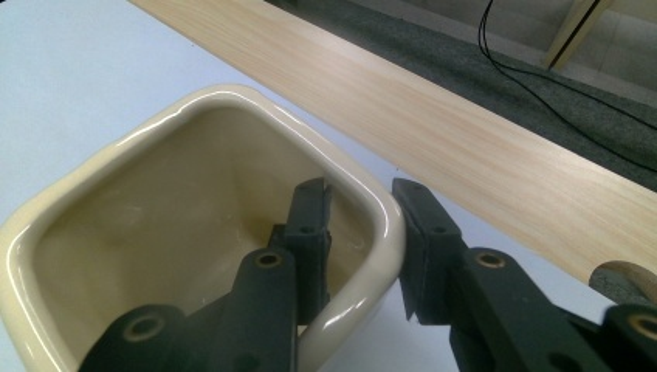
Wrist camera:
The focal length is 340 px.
- depth reading for the cup at <231, 96>: 8.7 cm
- point <264, 120> camera distance: 8.6 cm
- sensor-to-point <68, 25> distance: 29.4 cm
- point <574, 256> depth: 20.8 cm
- point <572, 185> z distance from camera: 23.2 cm
- point <397, 51> distance from viewpoint: 125.1 cm
